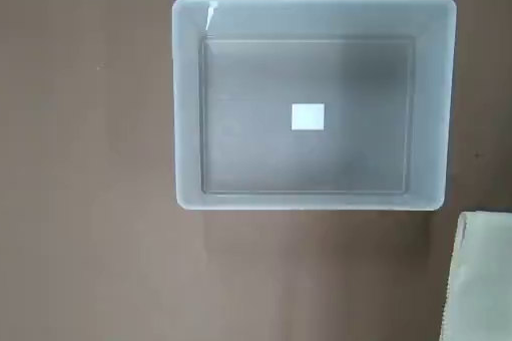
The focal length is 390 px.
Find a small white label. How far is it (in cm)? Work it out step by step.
Pixel: (307, 114)
Edges: (292, 116), (324, 116)
Size in the image = 324 - 292 = 32 px
Real size ≈ 4.6 cm
Distance from the camera = focal length · real size / size in the image = 390 · 4.6 / 32 = 56.1 cm
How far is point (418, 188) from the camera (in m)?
0.533
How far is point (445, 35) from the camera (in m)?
0.450
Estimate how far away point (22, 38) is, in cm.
54.2
